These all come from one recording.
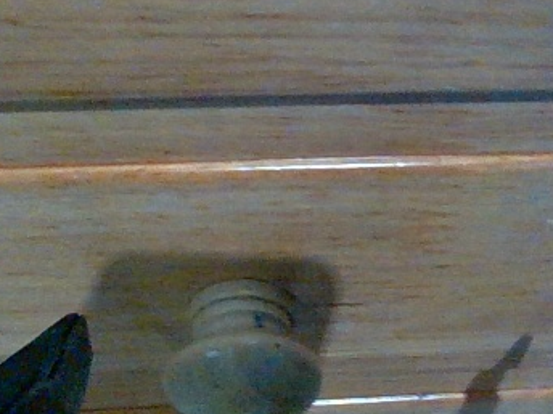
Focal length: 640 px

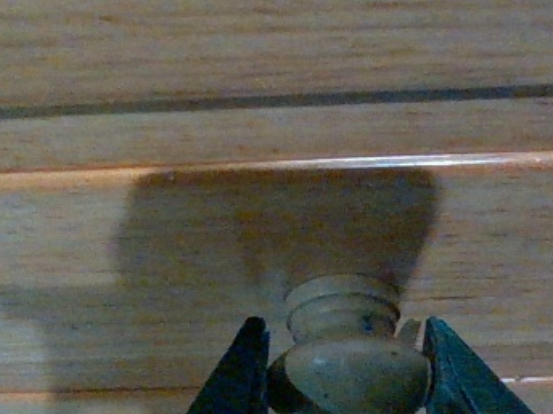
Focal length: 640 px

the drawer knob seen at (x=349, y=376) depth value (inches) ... 3.4
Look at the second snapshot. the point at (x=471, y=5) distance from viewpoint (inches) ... 2.4
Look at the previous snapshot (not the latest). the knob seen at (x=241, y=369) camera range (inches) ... 3.8
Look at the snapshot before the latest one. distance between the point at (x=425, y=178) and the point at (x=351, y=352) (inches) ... 1.8
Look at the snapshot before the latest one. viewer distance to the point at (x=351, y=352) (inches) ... 4.8
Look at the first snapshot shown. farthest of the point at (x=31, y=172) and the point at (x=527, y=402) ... point at (x=527, y=402)
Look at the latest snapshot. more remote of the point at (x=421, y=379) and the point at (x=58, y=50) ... point at (x=421, y=379)
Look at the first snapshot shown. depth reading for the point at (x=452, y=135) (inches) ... 3.4
